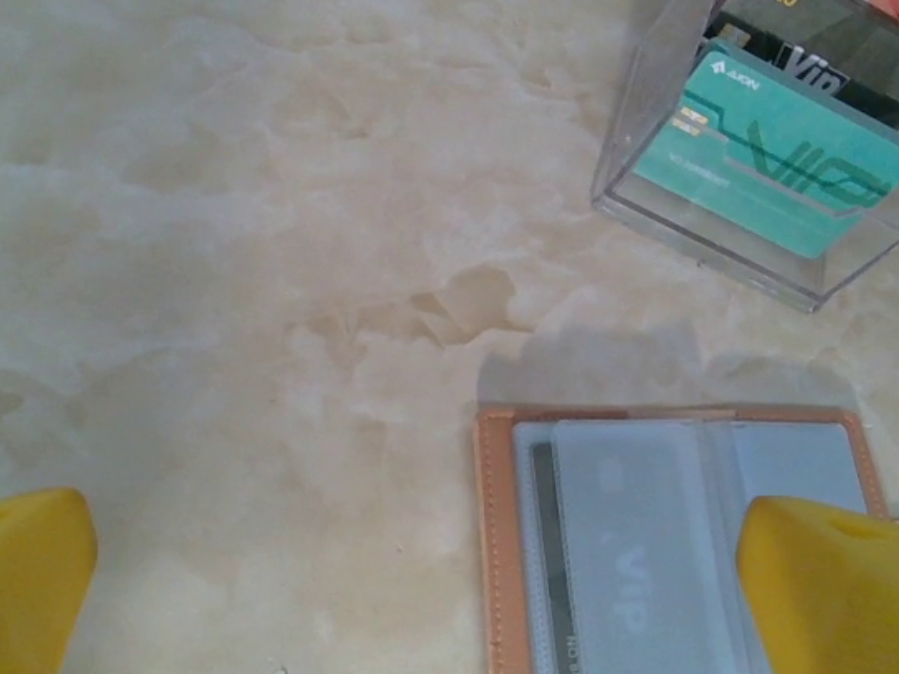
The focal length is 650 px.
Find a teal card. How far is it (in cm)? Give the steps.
Location: (779, 159)
Endpoints: (678, 106), (871, 207)
Size in pixels = √((871 − 678)² + (207 − 106)²) = 218 px
Real size ≈ 8.5 cm
Distance from the camera = focal length × real size / size in pixels = 650 × 8.5 / 218 = 25.3 cm
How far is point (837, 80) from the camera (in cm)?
24.4
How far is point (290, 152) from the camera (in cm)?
23.5
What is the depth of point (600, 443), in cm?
21.3
